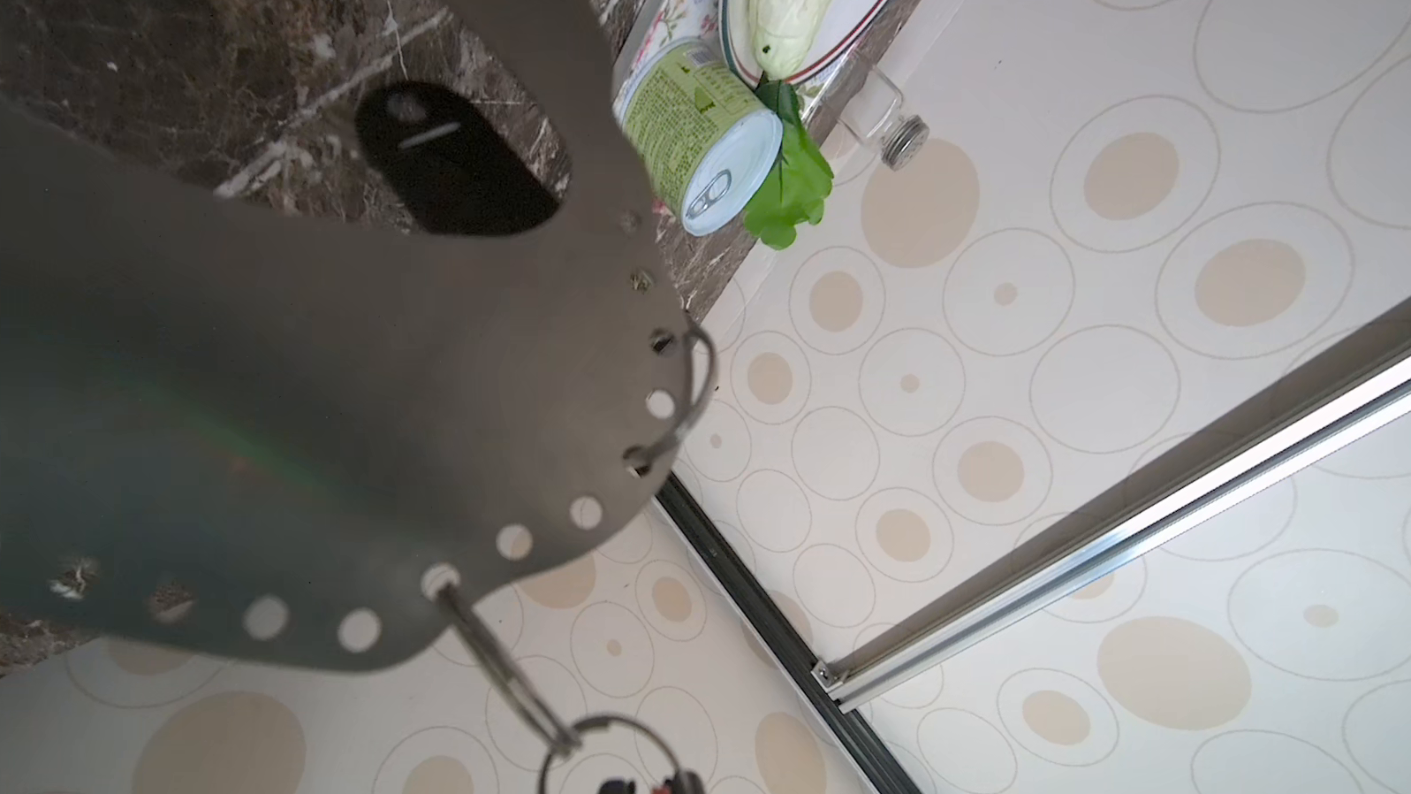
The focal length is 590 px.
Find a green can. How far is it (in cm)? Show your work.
Pixel: (701, 130)
Edge pixels: (637, 73), (751, 194)
Size in pixels = sqrt((751 - 637)^2 + (194 - 73)^2) = 166 px
Real size ≈ 9.2 cm
Distance from the camera = focal length * real size / size in pixels = 590 * 9.2 / 166 = 32.7 cm
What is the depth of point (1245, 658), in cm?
50.0
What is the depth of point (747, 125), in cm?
31.7
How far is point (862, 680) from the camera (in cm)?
71.2
